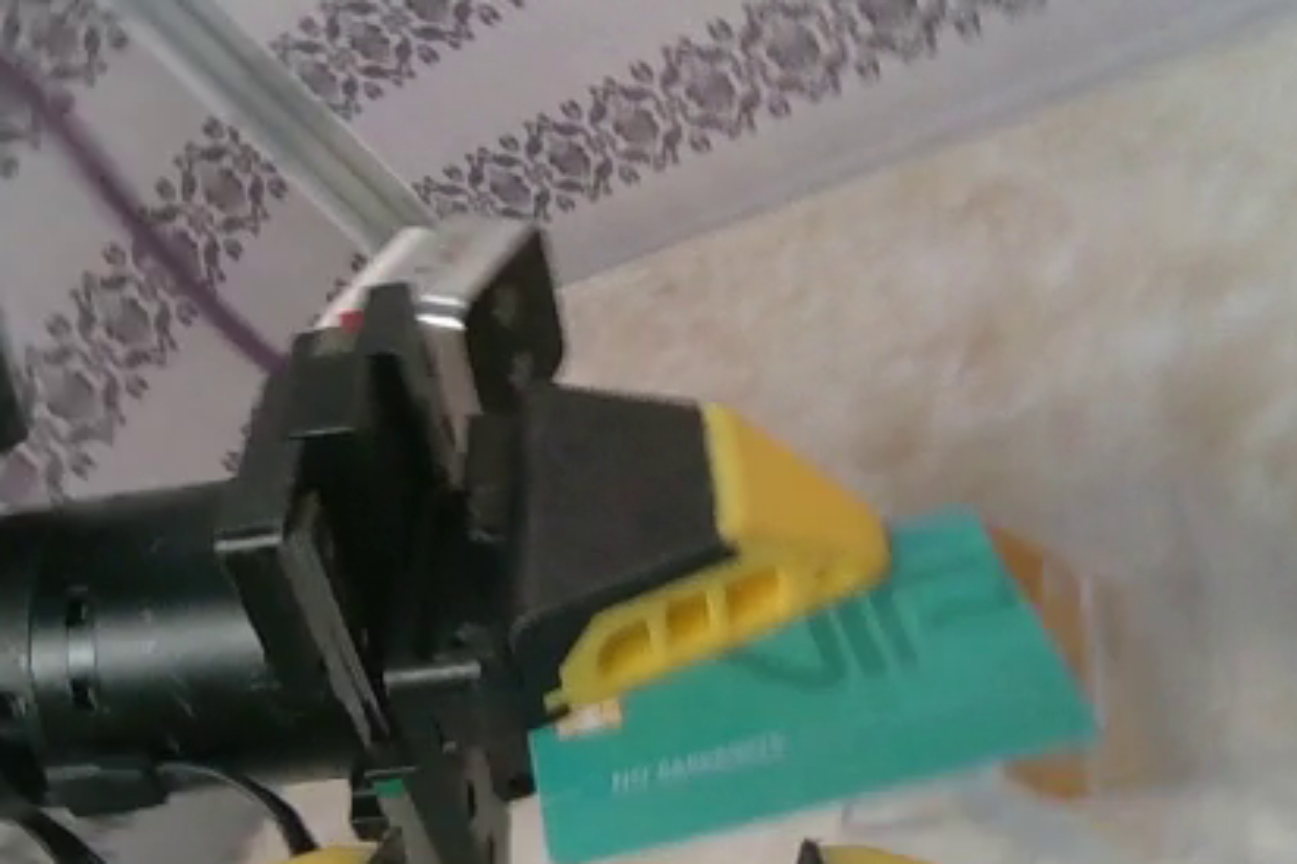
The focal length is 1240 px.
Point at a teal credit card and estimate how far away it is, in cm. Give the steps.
Location: (927, 677)
Edge pixels: (535, 743), (1039, 621)
Size in pixels = sqrt((1039 - 535)^2 + (743 - 621)^2) = 519 px
Actual size: about 8.4 cm
Depth = focal length * actual size / size in pixels = 1240 * 8.4 / 519 = 20.1 cm
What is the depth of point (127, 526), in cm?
21.3
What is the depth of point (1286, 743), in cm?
33.6
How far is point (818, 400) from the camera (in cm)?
57.9
